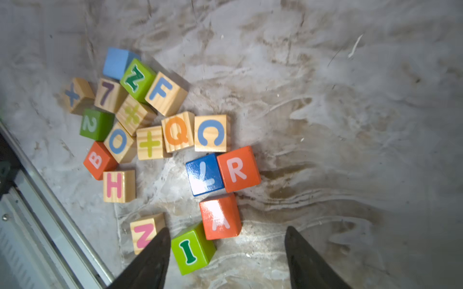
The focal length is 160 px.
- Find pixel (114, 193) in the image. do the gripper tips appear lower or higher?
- In the image, the gripper tips appear lower than pixel (114, 193).
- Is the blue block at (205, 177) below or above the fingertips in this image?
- The blue block at (205, 177) appears above the fingertips in the image.
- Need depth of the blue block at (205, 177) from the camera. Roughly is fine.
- Maybe 14 cm.
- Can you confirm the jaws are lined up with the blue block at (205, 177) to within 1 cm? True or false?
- False.
